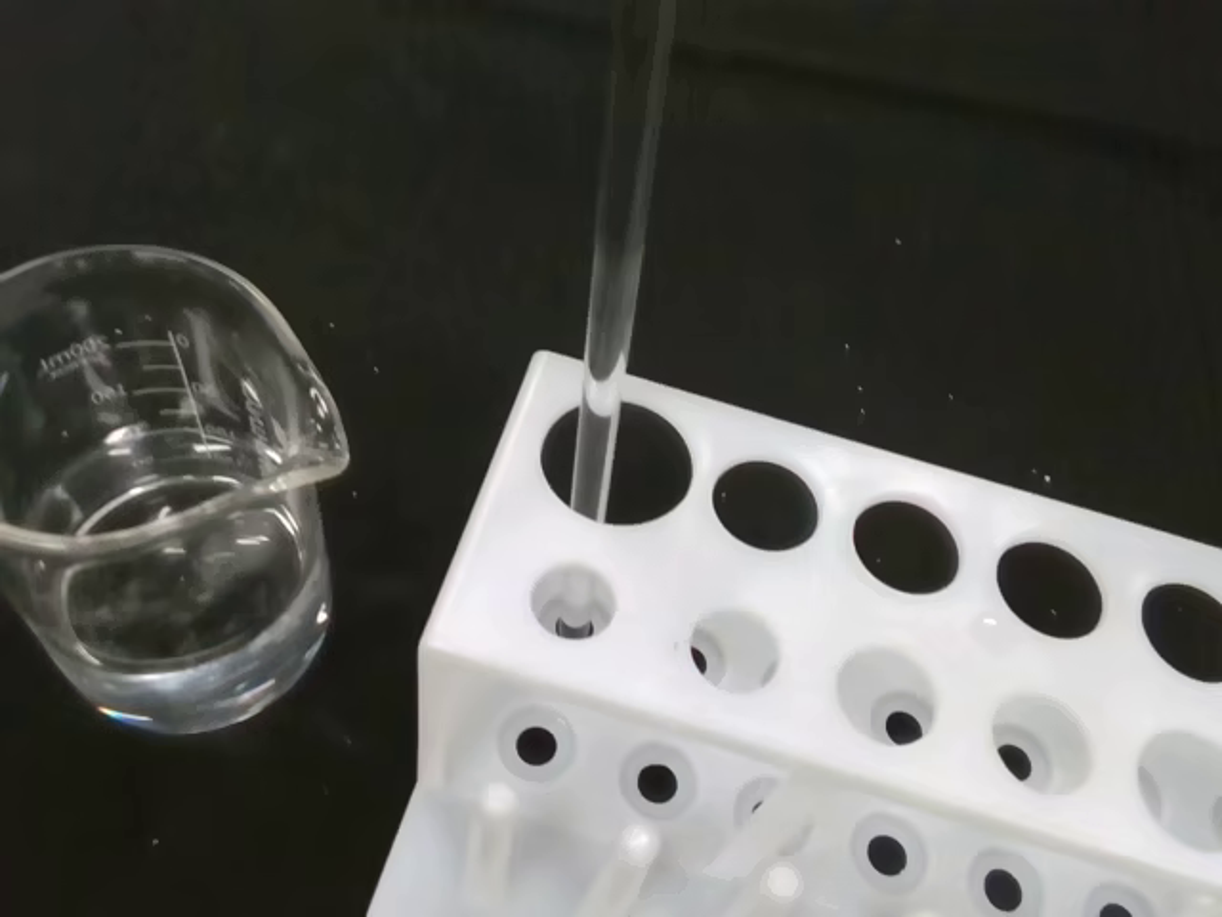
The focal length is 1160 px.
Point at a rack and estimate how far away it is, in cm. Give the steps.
Location: (841, 650)
Edges: (424, 634), (1146, 634)
Size in pixels = 1146 - 424 = 722 px
Real size ≈ 13.5 cm
Depth = focal length × real size / size in pixels = 1160 × 13.5 / 722 = 21.7 cm
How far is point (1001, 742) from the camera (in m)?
0.215
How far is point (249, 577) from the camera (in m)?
0.230
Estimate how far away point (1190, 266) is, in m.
0.407
